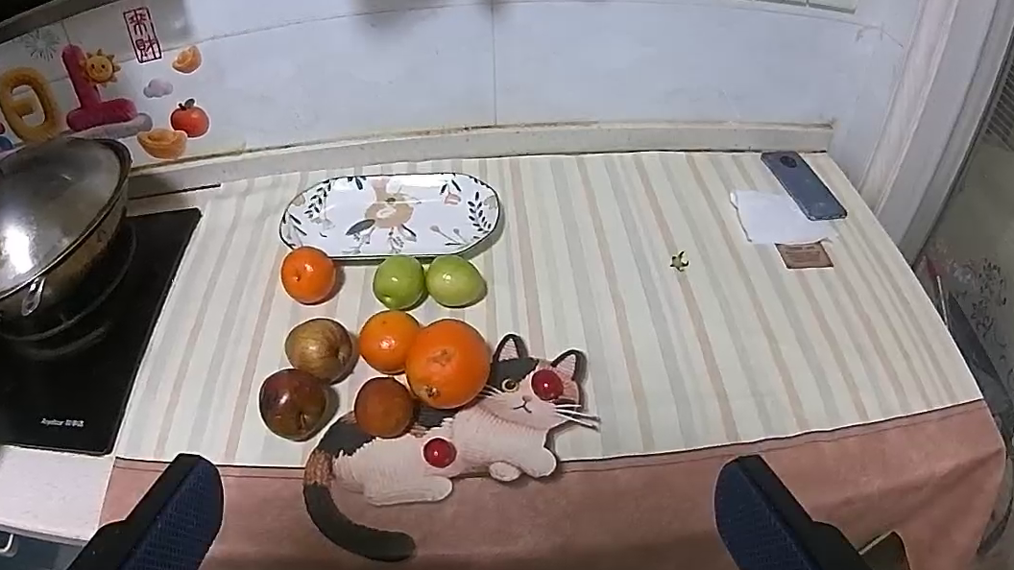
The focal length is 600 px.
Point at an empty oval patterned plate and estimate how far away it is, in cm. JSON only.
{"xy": [392, 215], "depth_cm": 72.0}
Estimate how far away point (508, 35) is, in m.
0.682
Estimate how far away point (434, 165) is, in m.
0.799
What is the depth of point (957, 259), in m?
0.650
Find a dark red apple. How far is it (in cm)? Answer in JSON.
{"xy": [293, 402], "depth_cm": 49.3}
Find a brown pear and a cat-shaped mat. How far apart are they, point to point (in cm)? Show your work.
Brown pear: at (319, 347), depth ≈ 53.1 cm
Cat-shaped mat: at (462, 454), depth ≈ 50.5 cm
Difference across the image ≈ 15.9 cm
Depth difference = 53.1 − 50.5 = 2.6 cm
Straight-line distance = √(difference across the image² + depth difference²) = √(15.9² + 2.6²) = 16.1 cm
